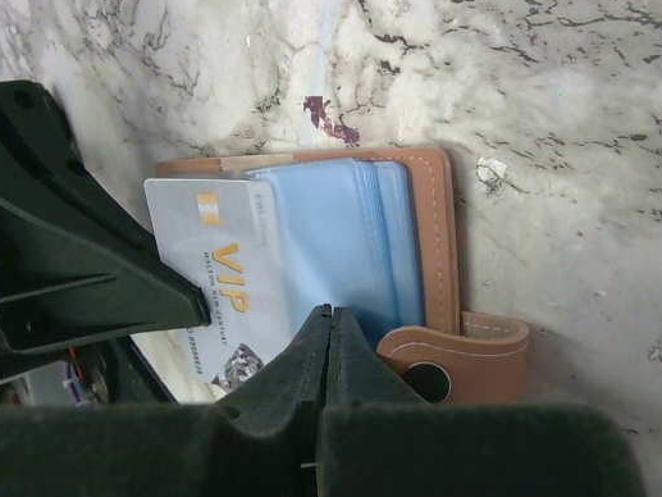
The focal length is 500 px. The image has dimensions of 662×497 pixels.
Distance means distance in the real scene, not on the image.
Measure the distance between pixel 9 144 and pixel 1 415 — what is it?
0.197 m

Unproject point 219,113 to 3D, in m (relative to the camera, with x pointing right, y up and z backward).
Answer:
(-0.042, 0.051, -0.192)

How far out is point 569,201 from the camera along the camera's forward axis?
99mm

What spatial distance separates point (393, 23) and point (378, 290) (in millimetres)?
67

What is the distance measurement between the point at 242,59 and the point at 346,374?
123 millimetres

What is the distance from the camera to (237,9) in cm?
16.8

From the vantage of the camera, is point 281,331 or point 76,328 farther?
point 76,328

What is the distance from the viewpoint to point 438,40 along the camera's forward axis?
0.113 metres

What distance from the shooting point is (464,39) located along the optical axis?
10.8 centimetres

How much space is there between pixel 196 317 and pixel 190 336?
0.022 metres

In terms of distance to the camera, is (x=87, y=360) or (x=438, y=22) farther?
(x=87, y=360)

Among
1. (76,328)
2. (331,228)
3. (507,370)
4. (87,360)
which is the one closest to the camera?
(507,370)

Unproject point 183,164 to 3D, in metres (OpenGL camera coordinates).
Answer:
(-0.062, 0.035, -0.215)

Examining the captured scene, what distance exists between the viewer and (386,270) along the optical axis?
0.428 ft

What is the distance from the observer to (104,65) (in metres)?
0.266

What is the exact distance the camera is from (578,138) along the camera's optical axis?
0.095 metres

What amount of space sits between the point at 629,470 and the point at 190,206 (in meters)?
0.168

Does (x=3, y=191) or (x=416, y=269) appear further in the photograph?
(x=3, y=191)

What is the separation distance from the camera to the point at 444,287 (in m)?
0.121

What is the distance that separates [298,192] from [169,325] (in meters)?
0.082

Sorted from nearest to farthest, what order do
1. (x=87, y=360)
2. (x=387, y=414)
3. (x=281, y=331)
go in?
(x=387, y=414) < (x=281, y=331) < (x=87, y=360)

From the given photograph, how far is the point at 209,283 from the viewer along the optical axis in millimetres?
188

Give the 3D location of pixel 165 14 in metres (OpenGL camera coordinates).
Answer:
(-0.067, 0.094, -0.205)
